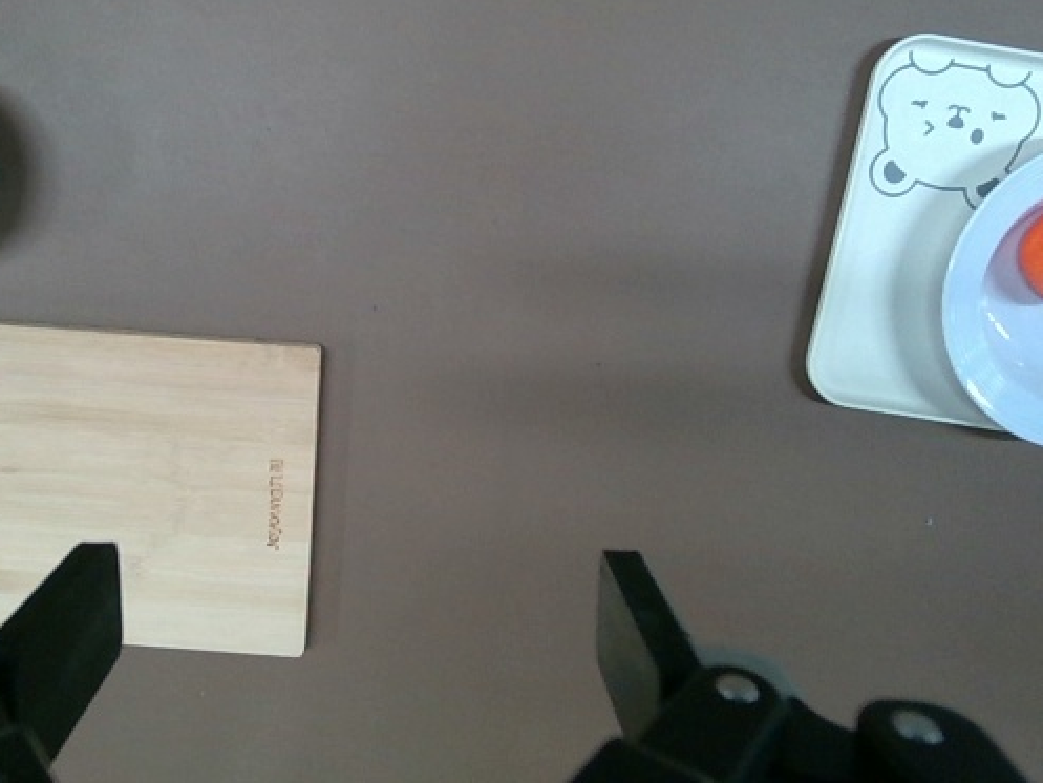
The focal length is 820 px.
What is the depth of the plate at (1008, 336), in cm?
60.0
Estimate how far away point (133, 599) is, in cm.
60.6
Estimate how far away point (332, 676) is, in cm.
62.6
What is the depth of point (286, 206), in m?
0.580
